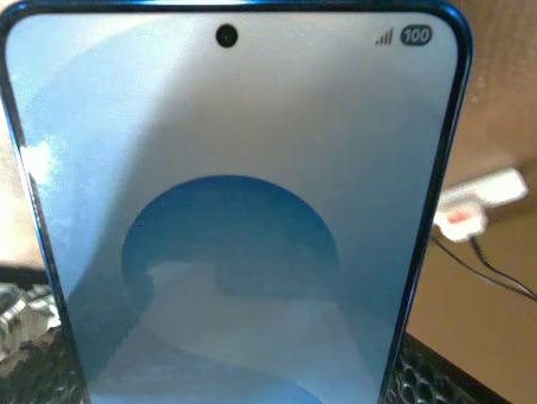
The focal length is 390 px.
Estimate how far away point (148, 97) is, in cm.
6.2
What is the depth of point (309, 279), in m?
0.077
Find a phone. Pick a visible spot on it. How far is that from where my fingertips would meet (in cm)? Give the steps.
Where the fingertips would meet: pixel (236, 350), depth ≈ 9.5 cm
Phone: pixel (233, 128), depth ≈ 6.4 cm
Ahead = object depth − fingertip depth = 6.4 − 9.5 = -3.1 cm
Right of the fingertips ≈ 0.0 cm
Down from the fingertips ≈ -4.8 cm
Straight-line distance = √(ahead² + right² + down²) = √((-3.1)² + 0.0² + (-4.8)²) = 5.7 cm
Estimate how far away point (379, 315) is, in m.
0.080
